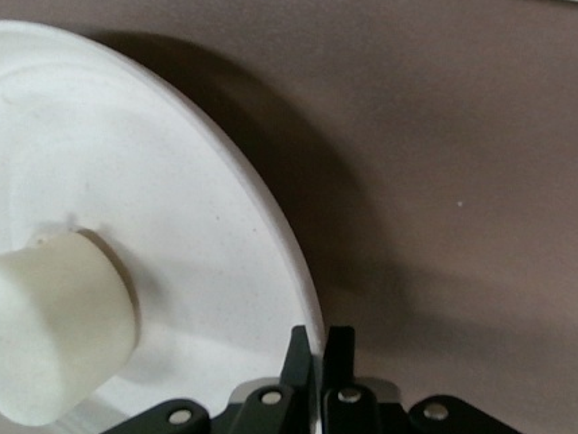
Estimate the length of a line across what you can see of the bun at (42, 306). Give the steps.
Physical span ≈ 5.6 cm
Edge pixels: (12, 250), (89, 394)
Span in the image = √((89 − 12)² + (394 − 250)²) = 163 px
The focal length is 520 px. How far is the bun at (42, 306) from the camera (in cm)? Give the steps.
Depth = focal length × physical span / span in the image = 520 × 5.6 / 163 = 17.9 cm
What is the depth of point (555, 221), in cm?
14.0
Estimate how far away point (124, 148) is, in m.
0.167
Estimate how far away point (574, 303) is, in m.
0.145
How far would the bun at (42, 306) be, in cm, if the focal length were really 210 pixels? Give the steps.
Depth = focal length × physical span / span in the image = 210 × 5.6 / 163 = 7.2 cm
